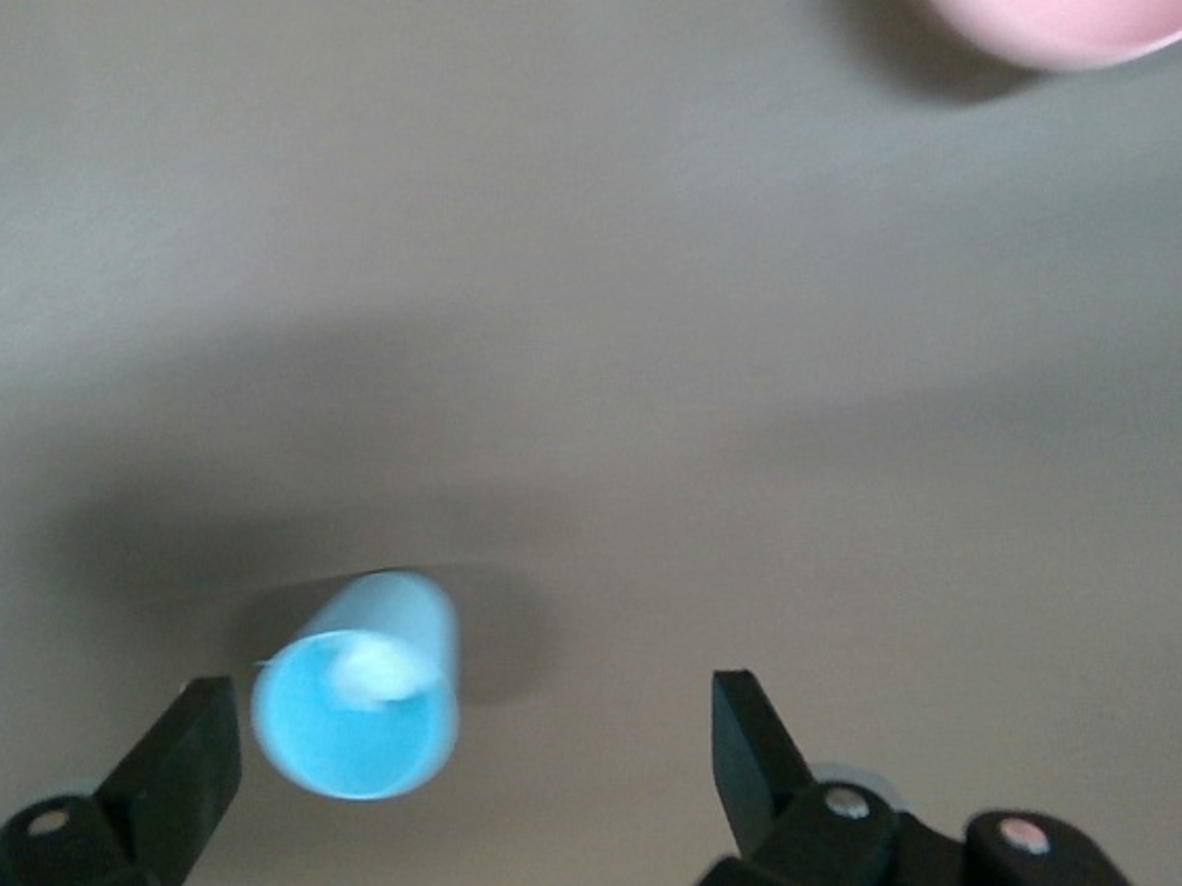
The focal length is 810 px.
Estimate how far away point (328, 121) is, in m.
0.365
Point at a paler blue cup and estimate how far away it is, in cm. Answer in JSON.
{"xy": [353, 714], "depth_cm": 36.6}
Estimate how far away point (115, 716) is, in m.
0.426
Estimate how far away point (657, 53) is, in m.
0.352
